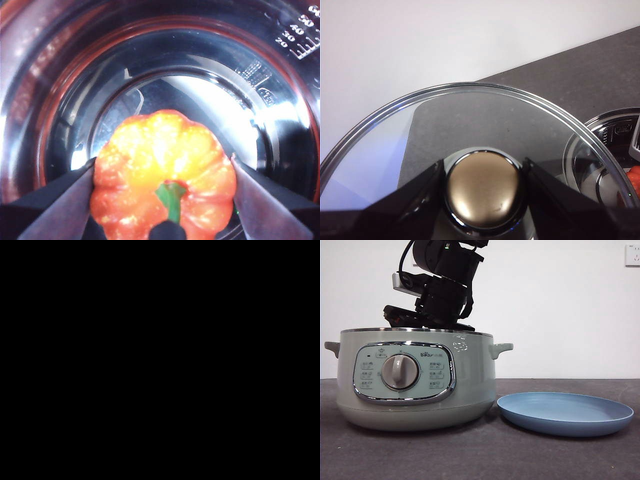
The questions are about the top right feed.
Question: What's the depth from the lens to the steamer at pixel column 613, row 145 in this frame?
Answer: About 44.1 cm

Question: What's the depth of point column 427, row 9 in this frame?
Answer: About 66.3 cm

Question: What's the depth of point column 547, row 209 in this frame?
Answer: About 9.5 cm

